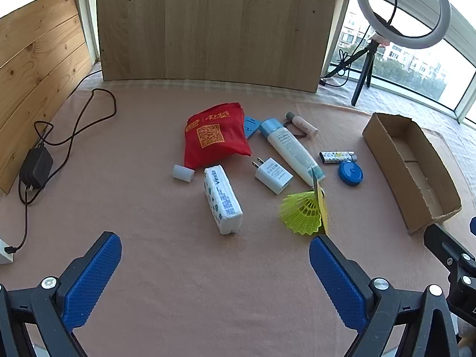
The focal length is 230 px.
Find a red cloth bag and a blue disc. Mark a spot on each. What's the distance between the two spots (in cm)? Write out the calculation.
Red cloth bag: pixel (215, 136), depth ≈ 33.0 cm
Blue disc: pixel (351, 174), depth ≈ 34.4 cm
Difference in the image plane ≈ 24.2 cm
Depth difference = 34.4 − 33.0 = 1.4 cm
Total distance = √(difference in the image plane² + depth difference²) = √(24.2² + 1.4²) = 24.2 cm
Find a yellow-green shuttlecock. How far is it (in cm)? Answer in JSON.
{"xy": [299, 211], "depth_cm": 29.0}
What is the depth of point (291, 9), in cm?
38.9
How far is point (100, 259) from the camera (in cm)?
8.4
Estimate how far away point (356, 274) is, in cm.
6.9
